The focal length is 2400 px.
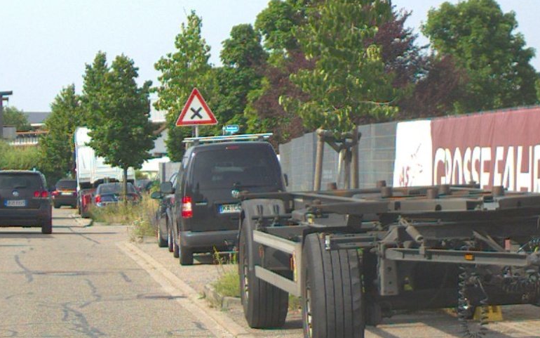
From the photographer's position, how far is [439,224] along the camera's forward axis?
17.5 meters

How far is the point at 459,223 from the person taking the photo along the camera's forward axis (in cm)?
1749

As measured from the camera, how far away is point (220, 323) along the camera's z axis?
24.0 m

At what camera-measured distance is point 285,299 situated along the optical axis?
2277cm

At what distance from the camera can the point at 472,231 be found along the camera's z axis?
57.7 feet

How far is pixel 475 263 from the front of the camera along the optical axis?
54.1 ft

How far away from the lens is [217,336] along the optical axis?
74.0 feet

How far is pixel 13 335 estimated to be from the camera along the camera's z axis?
73.8 ft
